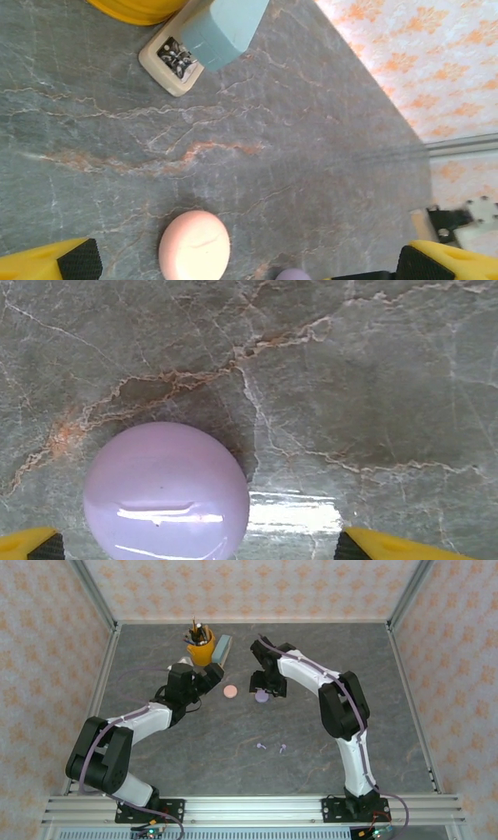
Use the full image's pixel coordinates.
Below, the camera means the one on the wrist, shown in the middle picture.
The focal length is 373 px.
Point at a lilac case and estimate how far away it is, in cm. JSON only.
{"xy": [167, 500], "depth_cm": 10.1}
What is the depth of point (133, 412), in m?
0.116
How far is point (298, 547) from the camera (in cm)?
12.3
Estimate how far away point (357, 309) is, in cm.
9.7
